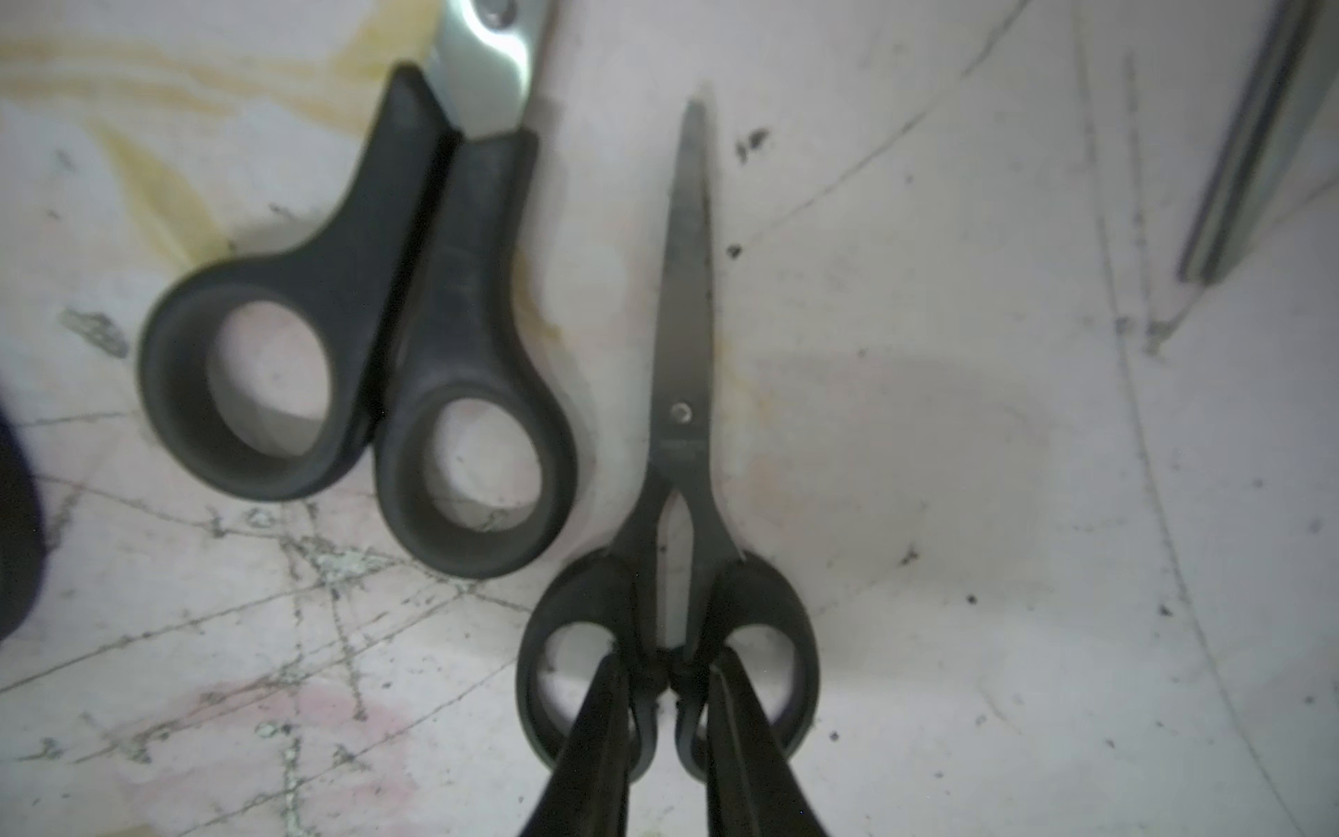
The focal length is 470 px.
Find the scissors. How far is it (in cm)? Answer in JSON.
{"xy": [397, 283], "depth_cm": 6.4}
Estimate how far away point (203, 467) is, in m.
0.07
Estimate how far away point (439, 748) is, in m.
0.10
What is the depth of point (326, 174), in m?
0.07
